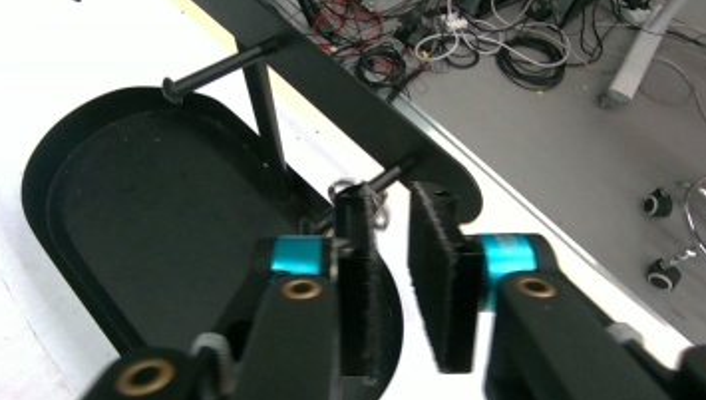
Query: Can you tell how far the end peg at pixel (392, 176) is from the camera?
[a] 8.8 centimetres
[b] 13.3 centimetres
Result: b
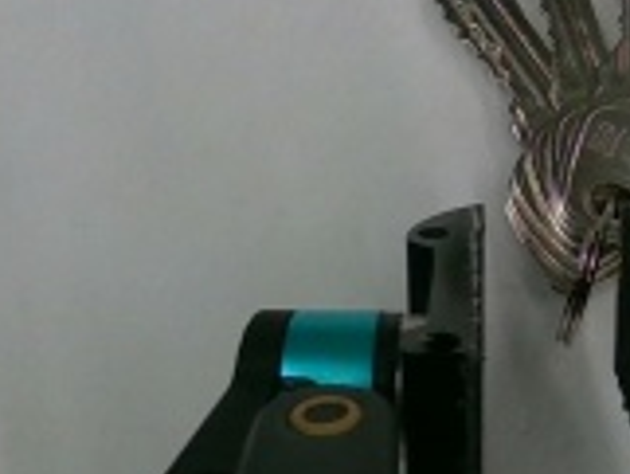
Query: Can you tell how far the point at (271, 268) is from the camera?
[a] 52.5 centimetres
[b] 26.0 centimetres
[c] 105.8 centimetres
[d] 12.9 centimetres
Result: d
